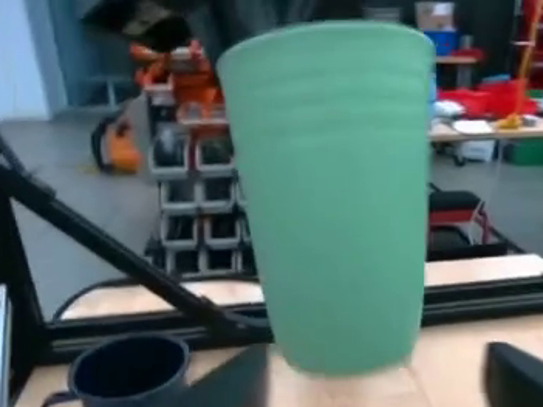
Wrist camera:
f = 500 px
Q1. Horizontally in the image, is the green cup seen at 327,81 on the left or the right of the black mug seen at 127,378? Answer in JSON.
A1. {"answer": "right"}

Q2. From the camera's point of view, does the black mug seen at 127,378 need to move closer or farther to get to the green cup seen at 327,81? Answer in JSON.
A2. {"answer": "closer"}

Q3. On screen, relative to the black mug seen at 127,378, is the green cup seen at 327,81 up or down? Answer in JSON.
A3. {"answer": "up"}

